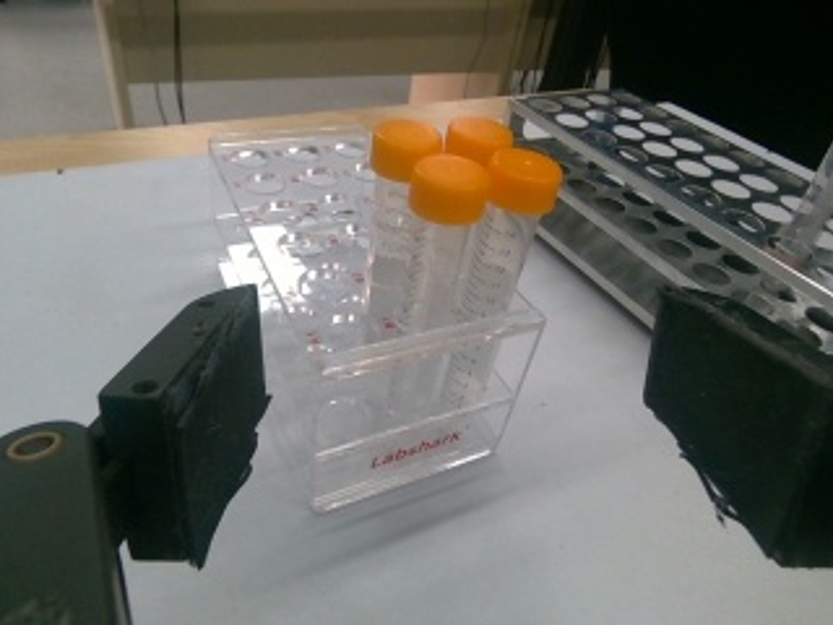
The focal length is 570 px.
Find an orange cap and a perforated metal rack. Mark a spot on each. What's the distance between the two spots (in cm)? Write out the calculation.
Orange cap: pixel (449, 183), depth ≈ 14.4 cm
Perforated metal rack: pixel (675, 207), depth ≈ 26.4 cm
Difference across the image ≈ 11.9 cm
Depth difference = 26.4 - 14.4 = 12.0 cm
Total distance = √(difference across the image² + depth difference²) = √(11.9² + 12.0²) = 16.9 cm
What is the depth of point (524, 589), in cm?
18.7
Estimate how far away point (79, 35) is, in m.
2.731
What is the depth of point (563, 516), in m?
0.210
